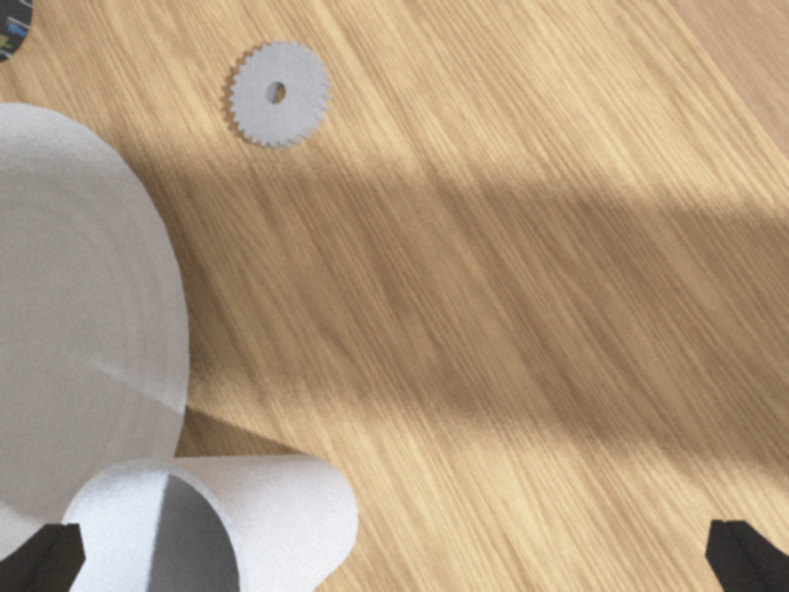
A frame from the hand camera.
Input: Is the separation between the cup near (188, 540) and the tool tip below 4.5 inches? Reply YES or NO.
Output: NO
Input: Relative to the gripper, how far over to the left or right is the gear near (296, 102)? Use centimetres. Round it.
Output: From here, 4 centimetres to the left.
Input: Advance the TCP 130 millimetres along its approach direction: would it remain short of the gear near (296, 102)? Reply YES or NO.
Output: YES
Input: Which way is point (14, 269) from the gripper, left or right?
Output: I'd say left.
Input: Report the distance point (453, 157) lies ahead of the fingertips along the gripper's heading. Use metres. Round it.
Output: Still 0.24 metres.
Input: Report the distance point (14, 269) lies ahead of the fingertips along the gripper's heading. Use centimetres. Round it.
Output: About 29 centimetres, forward only.
